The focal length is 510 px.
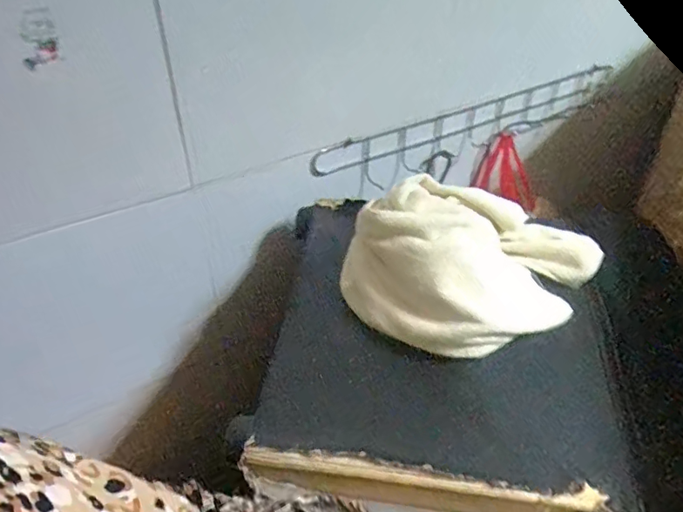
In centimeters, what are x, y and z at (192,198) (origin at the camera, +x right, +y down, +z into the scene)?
(-15.9, -6.2, 54.7)

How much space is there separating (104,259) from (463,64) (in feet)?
1.627

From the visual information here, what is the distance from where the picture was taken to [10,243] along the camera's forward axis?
443mm

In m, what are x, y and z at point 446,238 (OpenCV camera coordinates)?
(0.083, -0.014, 0.404)

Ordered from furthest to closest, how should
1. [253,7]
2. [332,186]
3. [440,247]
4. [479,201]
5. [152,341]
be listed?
[152,341] → [332,186] → [479,201] → [440,247] → [253,7]

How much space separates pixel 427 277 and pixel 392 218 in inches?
2.14

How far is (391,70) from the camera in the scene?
0.588m

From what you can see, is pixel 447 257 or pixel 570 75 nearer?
pixel 447 257

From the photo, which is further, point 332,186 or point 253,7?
point 332,186

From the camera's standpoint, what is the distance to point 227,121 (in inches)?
17.75

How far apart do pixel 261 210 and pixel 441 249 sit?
29.9cm

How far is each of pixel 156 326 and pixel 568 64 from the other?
71.8 centimetres

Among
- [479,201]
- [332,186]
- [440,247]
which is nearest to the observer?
[440,247]

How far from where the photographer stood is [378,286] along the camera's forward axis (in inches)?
16.92

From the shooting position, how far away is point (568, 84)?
80.2cm

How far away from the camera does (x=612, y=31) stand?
792 mm

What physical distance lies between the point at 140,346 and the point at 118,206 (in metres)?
0.313

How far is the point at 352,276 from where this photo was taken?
1.491 ft

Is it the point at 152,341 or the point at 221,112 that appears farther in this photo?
the point at 152,341

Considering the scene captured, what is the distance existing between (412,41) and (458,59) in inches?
3.84

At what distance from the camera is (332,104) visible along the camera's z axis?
1.812 ft

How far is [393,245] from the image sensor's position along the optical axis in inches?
16.19

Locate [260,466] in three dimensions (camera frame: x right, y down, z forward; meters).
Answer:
(-0.058, 0.150, 0.365)
